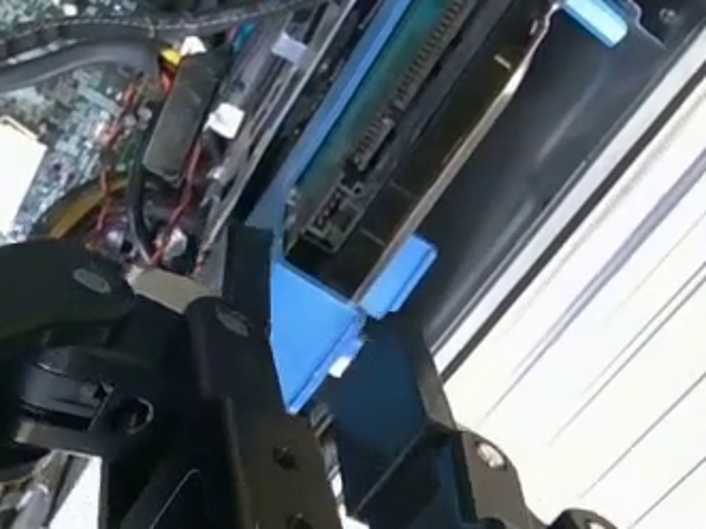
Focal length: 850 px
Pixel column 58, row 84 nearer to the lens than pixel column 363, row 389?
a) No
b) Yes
a
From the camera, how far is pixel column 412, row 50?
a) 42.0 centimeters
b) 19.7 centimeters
b
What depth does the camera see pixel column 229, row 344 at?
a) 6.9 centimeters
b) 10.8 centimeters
b
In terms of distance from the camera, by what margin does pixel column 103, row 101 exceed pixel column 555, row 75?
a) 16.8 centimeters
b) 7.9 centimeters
b
